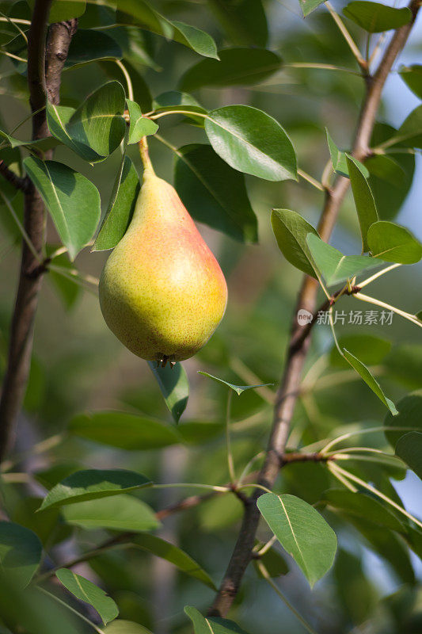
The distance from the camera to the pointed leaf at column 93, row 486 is 49 centimetres.
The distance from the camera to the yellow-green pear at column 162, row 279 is 43 centimetres.
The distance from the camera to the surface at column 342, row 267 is 41 centimetres.
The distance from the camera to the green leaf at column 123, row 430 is 60 centimetres.
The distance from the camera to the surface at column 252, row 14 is 59 centimetres.
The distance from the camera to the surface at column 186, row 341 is 44 centimetres.
